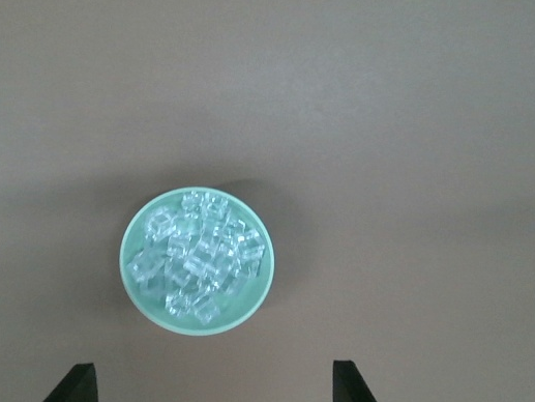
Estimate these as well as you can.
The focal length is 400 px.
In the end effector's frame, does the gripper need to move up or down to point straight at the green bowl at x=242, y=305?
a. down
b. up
a.
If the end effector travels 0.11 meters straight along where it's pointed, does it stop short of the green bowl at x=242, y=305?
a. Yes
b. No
a.
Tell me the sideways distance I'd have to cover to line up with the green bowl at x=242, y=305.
1.4 centimeters to the right
